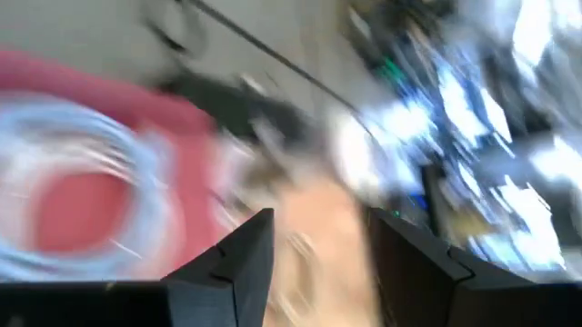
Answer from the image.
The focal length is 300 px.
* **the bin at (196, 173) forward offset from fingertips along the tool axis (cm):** 17.5
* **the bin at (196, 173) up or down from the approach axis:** down
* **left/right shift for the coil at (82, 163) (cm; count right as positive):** -17.4
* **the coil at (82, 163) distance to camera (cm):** 22.5
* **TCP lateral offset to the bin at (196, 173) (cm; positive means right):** -10.6
